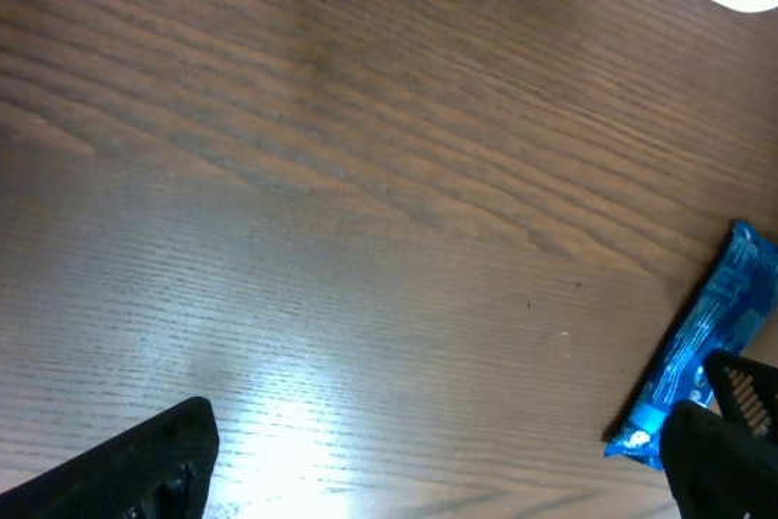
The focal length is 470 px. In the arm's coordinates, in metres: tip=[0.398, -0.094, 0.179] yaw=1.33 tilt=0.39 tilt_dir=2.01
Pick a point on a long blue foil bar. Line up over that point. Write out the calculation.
Long blue foil bar: pixel (757, 268)
Spot straight below the gripper: (334, 252)
Offset right in the image ≈ 0.300 m
Offset up in the image ≈ -0.021 m
Image right, in the arm's axes = (cos(yaw), sin(yaw)) = (cos(1.33), sin(1.33)) = (0.238, 0.971)
Image up, in the arm's axes = (-sin(yaw), cos(yaw)) = (-0.971, 0.238)
Move = offset right * image right + offset up * image up = 0.300 * (0.238, 0.971) + (-0.021) * (-0.971, 0.238) = (0.092, 0.286) m
New position = tip + move = (0.398, -0.094) + (0.092, 0.286) = (0.490, 0.192) m
Distance to move = sqrt(0.092^2 + 0.286^2) = 0.300 m
Already lined up (within 0.02 m)? 0.300 >= 0.02, so no
